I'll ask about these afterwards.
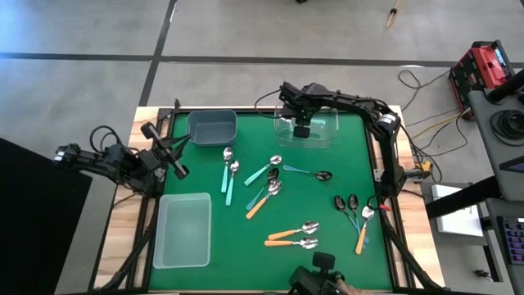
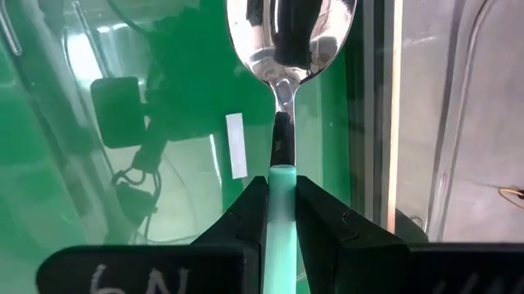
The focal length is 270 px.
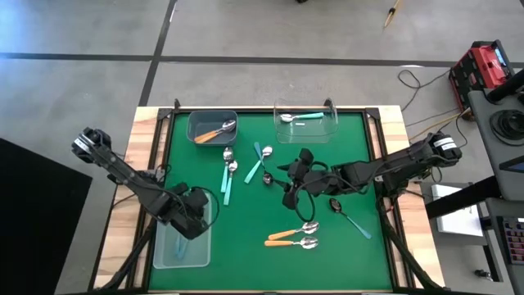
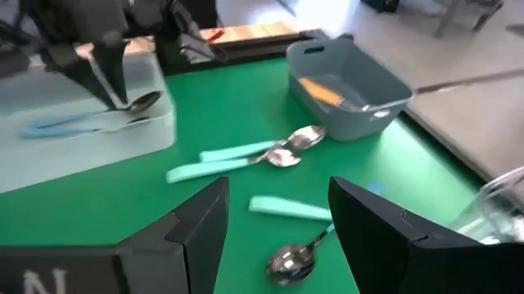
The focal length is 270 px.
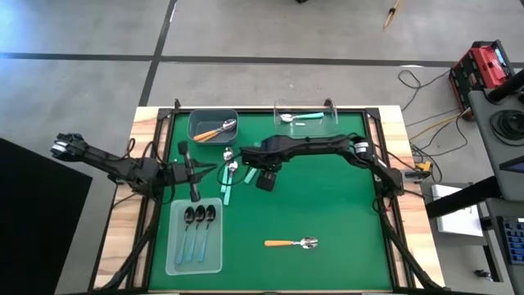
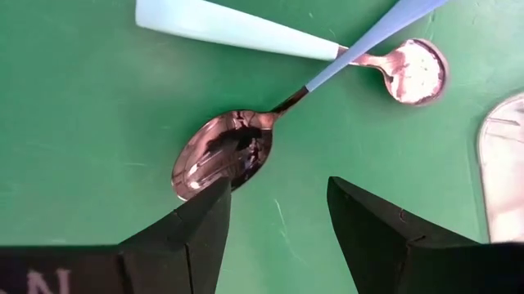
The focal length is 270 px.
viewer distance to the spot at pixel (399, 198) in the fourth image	36 centimeters
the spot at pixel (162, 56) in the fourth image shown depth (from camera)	51 centimeters
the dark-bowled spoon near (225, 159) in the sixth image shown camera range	15 centimeters
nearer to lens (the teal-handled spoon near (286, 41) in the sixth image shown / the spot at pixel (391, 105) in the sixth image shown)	The teal-handled spoon near (286, 41) in the sixth image shown
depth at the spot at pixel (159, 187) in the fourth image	35 centimeters
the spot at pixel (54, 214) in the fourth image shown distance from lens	31 centimeters
